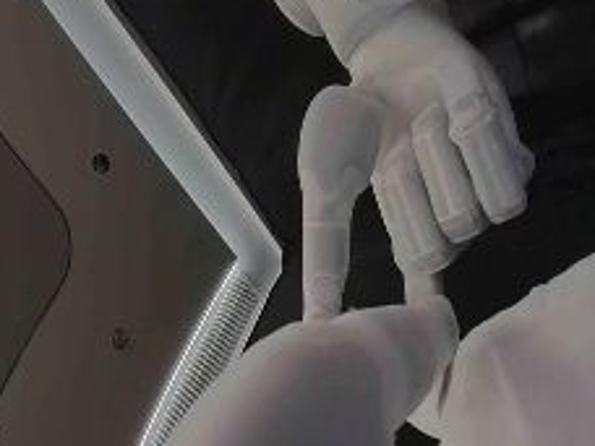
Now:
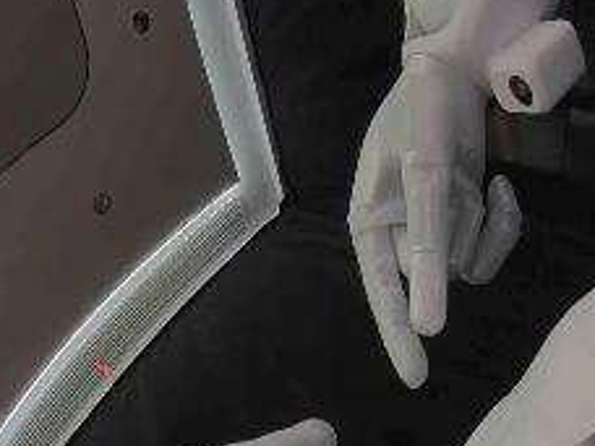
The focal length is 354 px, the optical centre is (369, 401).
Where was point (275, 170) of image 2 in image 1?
[267, 232]
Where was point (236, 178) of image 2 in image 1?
[233, 257]
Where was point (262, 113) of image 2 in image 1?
[238, 186]
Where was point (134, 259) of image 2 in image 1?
[165, 374]
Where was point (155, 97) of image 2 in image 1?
[137, 222]
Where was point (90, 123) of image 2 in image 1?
[86, 274]
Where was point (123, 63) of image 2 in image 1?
[98, 206]
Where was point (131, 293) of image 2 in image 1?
[172, 406]
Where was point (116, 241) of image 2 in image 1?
[143, 366]
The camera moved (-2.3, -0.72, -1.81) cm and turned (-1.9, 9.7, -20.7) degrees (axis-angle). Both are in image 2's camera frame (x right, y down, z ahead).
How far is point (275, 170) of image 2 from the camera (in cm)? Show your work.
In image 1: (267, 232)
Lens distortion: too large to triangulate
Estimated depth ≈ 149.3 cm
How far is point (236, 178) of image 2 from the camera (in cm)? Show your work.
In image 1: (233, 257)
Lens distortion: too large to triangulate
Estimated depth ≈ 135.4 cm
